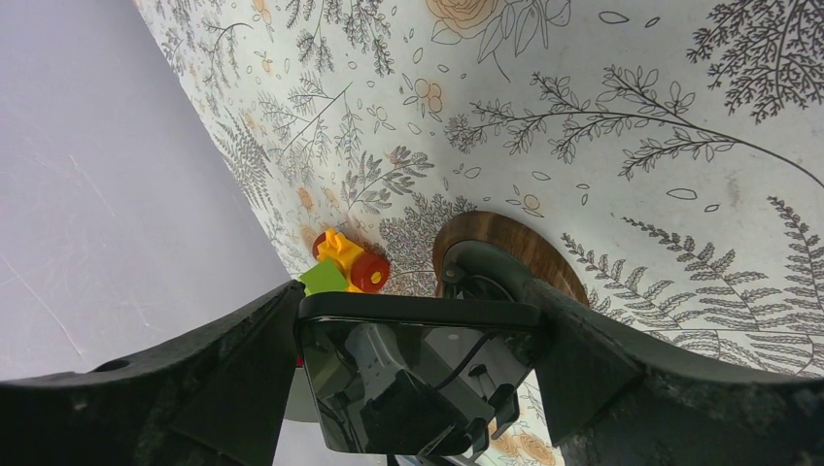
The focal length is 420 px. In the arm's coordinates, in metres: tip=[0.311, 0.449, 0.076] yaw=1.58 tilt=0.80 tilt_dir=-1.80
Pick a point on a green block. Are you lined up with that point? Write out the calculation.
Green block: at (322, 279)
Where the gripper would land if lowered straight down: (413, 289)
Offset right in the picture ≈ -0.112 m
Offset up in the picture ≈ -0.092 m (measured parallel to the ground, though from here the point appears above the landing spot)
Picture right, in the arm's axes = (cos(yaw), sin(yaw)) = (cos(1.58), sin(1.58)) = (-0.009, 1.000)
Picture up, in the arm's axes = (-sin(yaw), cos(yaw)) = (-1.000, -0.009)
Move = offset right × picture right + offset up × picture up = -0.112 × (-0.009, 1.000) + (-0.092) × (-1.000, -0.009) = (0.093, -0.111) m
Goal = tip + move = (0.311, 0.449) + (0.093, -0.111) = (0.404, 0.338) m
Length of the move = √(0.093² + (-0.111)²) = 0.145 m
Lined up (within 0.02 m)? 0.145 ≥ 0.02, so no
